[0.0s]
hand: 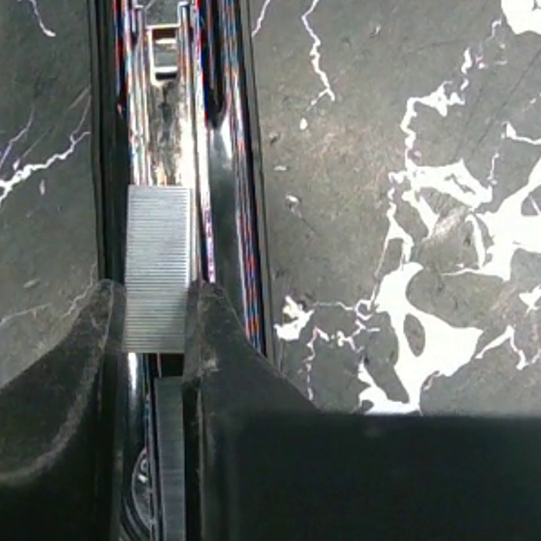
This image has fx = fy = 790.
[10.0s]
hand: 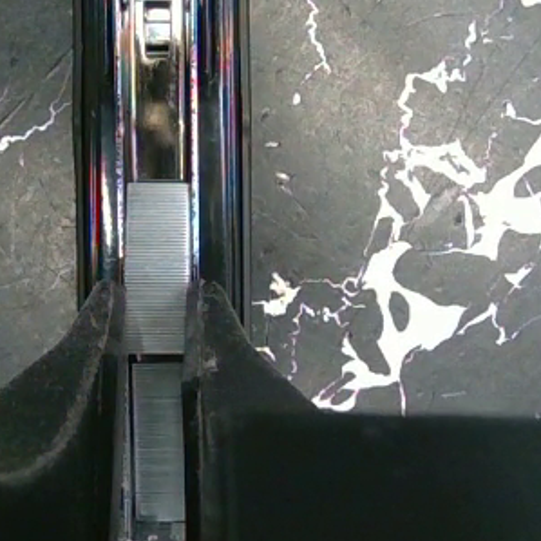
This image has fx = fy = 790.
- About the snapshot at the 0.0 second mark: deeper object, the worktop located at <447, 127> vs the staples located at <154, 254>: the worktop
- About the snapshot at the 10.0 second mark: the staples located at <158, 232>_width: 0.5 inches
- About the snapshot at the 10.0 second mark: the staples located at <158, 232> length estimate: 1.3 inches
